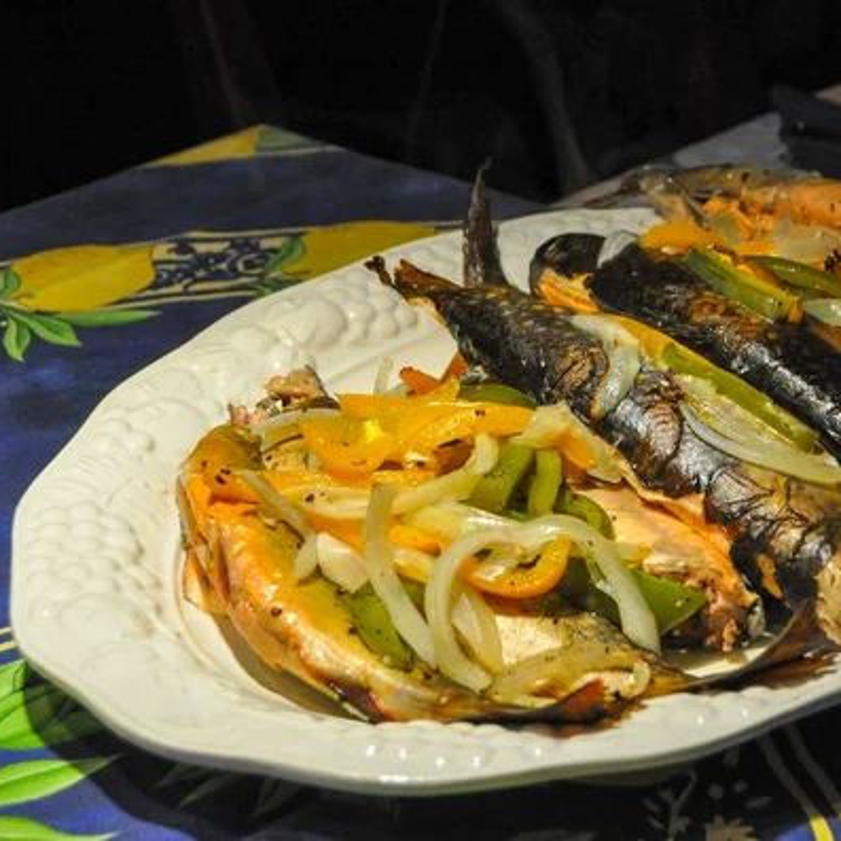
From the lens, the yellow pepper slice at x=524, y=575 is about 63.5 centimeters away.
